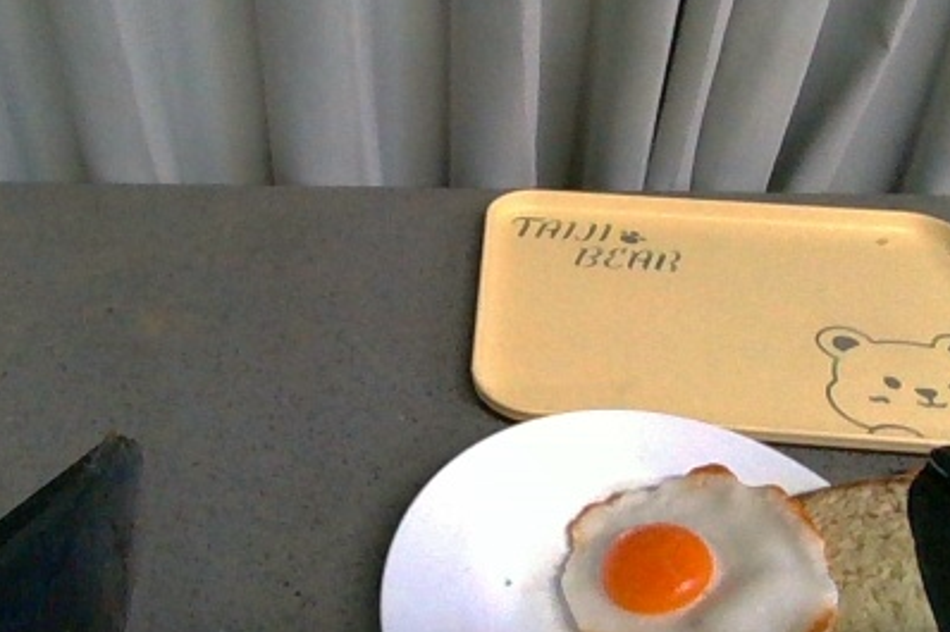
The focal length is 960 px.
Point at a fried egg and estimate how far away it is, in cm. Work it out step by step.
Location: (693, 578)
Opposite edges: (573, 624), (822, 547)
Apparent size = √((822 − 573)² + (624 − 547)²) = 261 px
Actual size ≈ 9.4 cm
Depth = focal length × actual size ÷ apparent size = 960 × 9.4 ÷ 261 = 34.6 cm
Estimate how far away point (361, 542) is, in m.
0.405
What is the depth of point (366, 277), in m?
0.588
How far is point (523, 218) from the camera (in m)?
0.639
